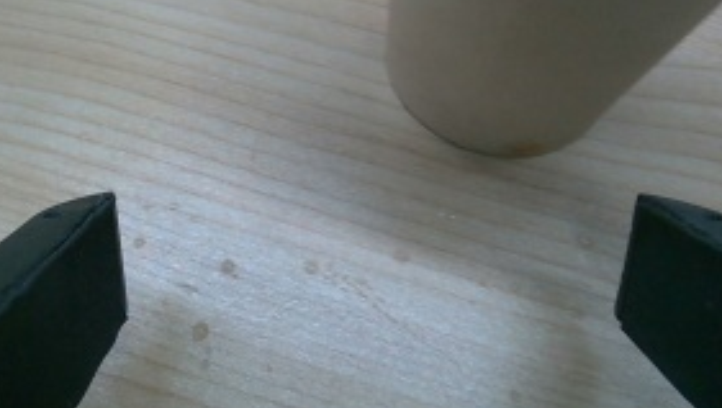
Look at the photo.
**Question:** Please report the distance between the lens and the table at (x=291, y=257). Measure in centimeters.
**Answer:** 11.7 centimeters

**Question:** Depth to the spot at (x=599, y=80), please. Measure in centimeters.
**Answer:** 10.0 centimeters

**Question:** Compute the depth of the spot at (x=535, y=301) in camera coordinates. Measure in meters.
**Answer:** 0.118 meters

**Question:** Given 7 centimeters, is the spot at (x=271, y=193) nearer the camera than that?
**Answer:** no

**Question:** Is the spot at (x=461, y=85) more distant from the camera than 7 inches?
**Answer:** no

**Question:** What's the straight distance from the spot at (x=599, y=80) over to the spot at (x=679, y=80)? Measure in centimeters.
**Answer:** 5.8 centimeters

